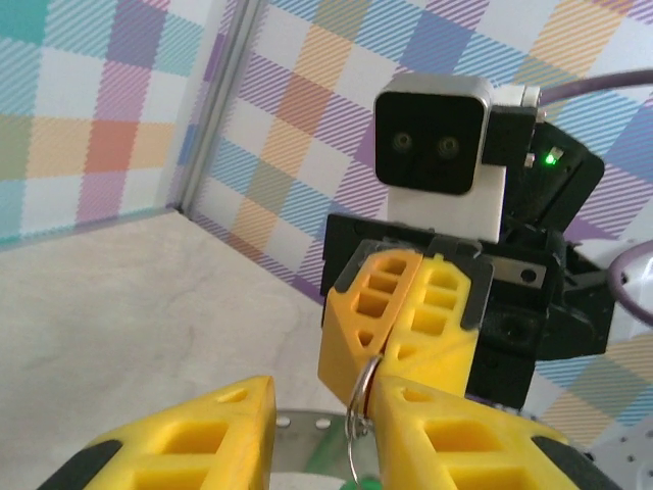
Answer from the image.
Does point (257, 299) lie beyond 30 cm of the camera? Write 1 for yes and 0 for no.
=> 1
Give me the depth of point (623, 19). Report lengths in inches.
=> About 21.9 in.
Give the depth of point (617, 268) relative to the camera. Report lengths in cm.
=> About 25.4 cm.
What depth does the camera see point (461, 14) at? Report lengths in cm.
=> About 62.6 cm.
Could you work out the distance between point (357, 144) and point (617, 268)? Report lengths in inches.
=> About 21.0 in.
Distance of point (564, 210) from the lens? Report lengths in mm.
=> About 237 mm.
